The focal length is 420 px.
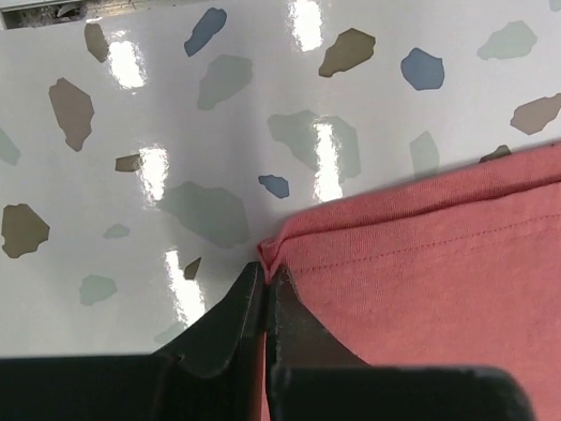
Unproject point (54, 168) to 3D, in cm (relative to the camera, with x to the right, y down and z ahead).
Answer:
(-7.1, -1.3, 13.1)

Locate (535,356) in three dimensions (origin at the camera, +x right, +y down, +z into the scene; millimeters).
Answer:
(110, 63, 176)

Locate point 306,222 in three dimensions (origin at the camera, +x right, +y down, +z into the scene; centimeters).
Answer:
(0.9, 0.4, 14.5)

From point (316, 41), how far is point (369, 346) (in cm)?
11.4

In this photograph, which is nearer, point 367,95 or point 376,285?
point 367,95

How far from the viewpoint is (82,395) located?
0.032 m

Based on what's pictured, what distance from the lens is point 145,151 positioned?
0.132 m

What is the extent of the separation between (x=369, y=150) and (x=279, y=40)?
0.151 feet

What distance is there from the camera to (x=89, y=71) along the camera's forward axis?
123mm

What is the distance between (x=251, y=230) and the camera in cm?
14.6

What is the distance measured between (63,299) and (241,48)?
10.5 centimetres

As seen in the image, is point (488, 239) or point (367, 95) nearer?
point (367, 95)

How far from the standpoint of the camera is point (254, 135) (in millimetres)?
134

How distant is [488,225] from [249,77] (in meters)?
0.101

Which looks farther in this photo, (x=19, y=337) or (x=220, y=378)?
(x=19, y=337)

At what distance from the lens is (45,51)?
0.119 m

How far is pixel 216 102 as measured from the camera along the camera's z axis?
0.129 m

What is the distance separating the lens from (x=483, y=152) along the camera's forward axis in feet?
0.473

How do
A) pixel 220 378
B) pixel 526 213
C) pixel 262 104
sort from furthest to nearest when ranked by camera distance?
pixel 526 213, pixel 262 104, pixel 220 378

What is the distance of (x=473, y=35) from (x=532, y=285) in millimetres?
100

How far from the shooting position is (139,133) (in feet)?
0.427

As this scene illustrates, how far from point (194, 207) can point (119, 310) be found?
0.048 m

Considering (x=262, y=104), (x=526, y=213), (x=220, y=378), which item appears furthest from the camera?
(x=526, y=213)
